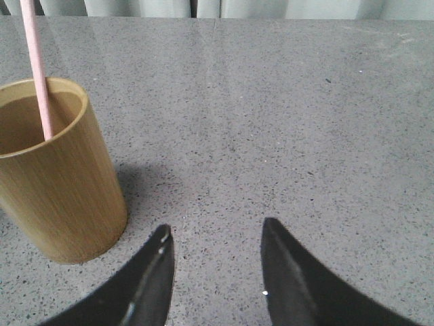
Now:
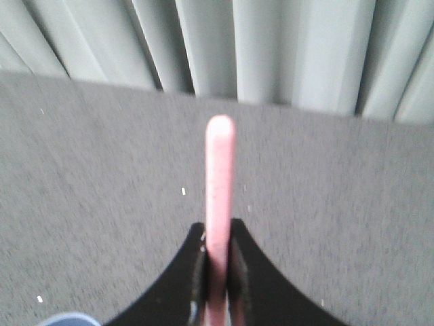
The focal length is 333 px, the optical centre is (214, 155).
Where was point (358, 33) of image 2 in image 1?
out of view
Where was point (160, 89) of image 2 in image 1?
[8, 14]
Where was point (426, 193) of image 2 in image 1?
[239, 54]
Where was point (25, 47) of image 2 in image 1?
out of view
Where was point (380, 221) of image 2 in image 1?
[204, 73]
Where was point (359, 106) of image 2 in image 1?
[193, 11]
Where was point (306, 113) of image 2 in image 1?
[149, 18]
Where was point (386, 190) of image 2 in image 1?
[210, 56]
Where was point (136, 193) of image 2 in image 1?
out of view
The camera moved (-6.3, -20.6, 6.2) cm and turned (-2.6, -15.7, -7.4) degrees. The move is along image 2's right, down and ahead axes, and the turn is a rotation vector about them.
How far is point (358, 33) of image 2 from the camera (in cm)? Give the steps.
In image 1: out of view, so can't triangulate
Depth by eye ~ 42.1 cm
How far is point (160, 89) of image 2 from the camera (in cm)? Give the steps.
In image 1: (8, 14)
Lens distortion: small
Without the rotation = (8, 14) rotated by (2.6, 15.7, 7.4) degrees = (133, -5)
Disparity in y = -5 - 89 = -94 px
Pixels from centre = -5 - 155 = -160 px
Depth = (focal length * move down - pixels from centre * move ahead) / disparity = (333 * (-20.6) - (-160) * 6.2) / (-94) = (-6859.8 - (-992)) / (-94) = -5867.8 / (-94) = 62.4 cm
